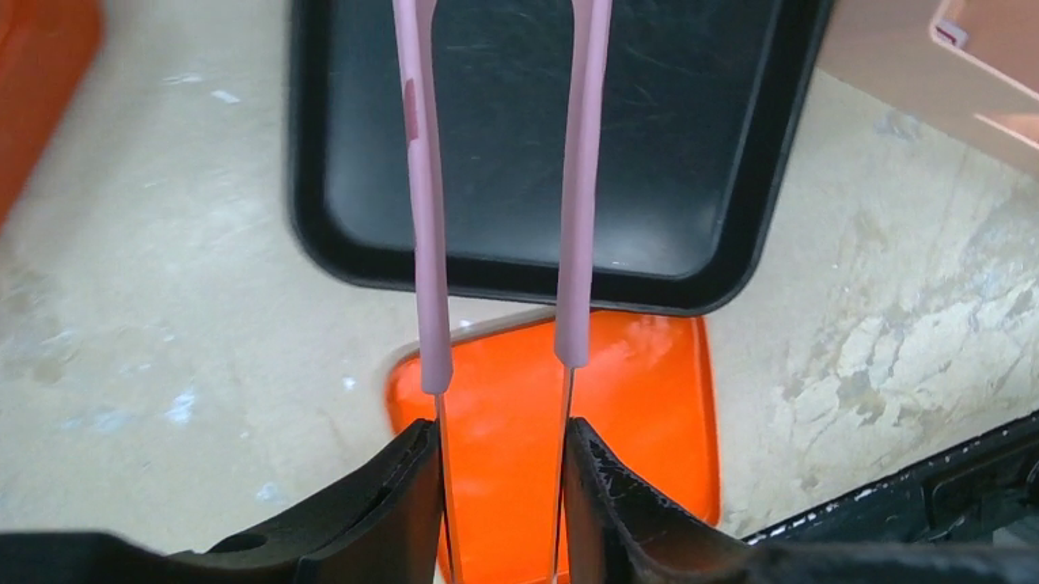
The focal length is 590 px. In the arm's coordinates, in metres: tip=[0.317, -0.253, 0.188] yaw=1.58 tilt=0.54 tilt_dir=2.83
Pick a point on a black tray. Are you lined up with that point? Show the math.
Black tray: pixel (711, 57)
Going straight down, the gripper lands at: (461, 288)
Gap right in the picture: about 0.131 m
Gap up in the picture: about 0.110 m
Picture right, in the arm's axes = (cos(yaw), sin(yaw)) = (cos(1.58), sin(1.58)) = (-0.009, 1.000)
Picture up, in the arm's axes = (-sin(yaw), cos(yaw)) = (-1.000, -0.009)
Move = gap right * picture right + gap up * picture up = 0.131 * (-0.009, 1.000) + 0.110 * (-1.000, -0.009) = (-0.111, 0.130) m
Target = tip + move = (0.317, -0.253) + (-0.111, 0.130) = (0.206, -0.123) m
Length of the move = sqrt((-0.111)^2 + 0.130^2) = 0.171 m
Lined up (within 0.02 m)? 0.171 >= 0.02, so no
